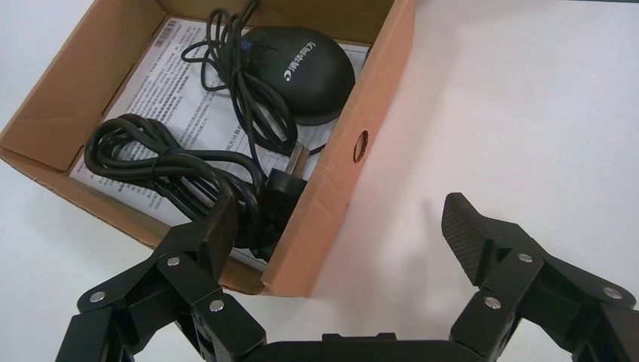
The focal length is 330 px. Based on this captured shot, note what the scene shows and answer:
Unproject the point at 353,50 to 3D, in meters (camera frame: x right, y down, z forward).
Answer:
(0.023, -0.096, 0.235)

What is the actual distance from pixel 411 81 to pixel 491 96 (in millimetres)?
49

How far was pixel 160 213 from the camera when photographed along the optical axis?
23.7 centimetres

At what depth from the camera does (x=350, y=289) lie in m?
0.186

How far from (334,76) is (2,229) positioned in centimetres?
29.5

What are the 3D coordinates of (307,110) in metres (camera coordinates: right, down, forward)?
(-0.009, -0.046, 0.205)

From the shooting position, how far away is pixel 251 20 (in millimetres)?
257

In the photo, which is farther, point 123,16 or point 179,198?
point 123,16

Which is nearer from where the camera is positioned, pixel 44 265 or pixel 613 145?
pixel 613 145

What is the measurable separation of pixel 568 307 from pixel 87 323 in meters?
0.126

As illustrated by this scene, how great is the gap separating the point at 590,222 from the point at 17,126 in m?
0.372

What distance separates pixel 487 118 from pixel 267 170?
5.56 inches

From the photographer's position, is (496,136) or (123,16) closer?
(496,136)

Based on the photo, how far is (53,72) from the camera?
0.248m

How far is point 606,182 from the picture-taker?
0.165 metres

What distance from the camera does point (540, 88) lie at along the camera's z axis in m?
0.188

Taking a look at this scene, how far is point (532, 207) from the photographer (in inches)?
6.72

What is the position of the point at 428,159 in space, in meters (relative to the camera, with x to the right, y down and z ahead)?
(0.063, -0.015, 0.195)

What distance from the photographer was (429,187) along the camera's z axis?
19.0 centimetres

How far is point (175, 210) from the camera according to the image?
233mm

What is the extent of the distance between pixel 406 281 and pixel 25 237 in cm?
29.1
